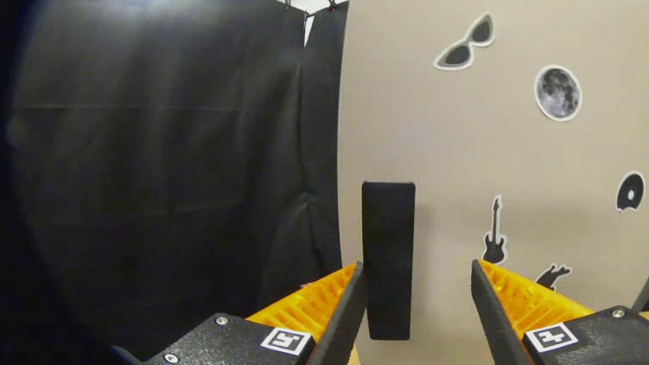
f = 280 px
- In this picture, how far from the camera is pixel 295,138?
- 1.235 m.
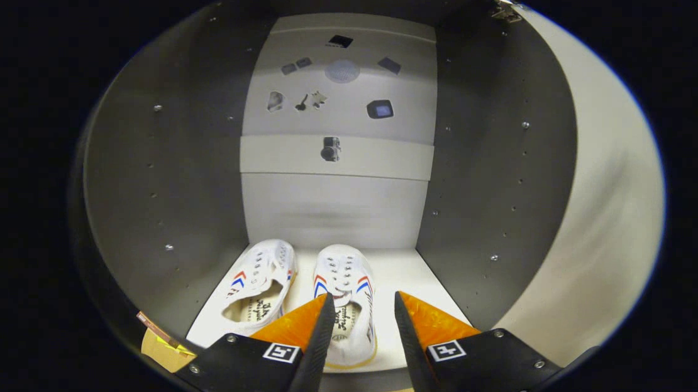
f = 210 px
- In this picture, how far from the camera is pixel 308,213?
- 0.362 m.
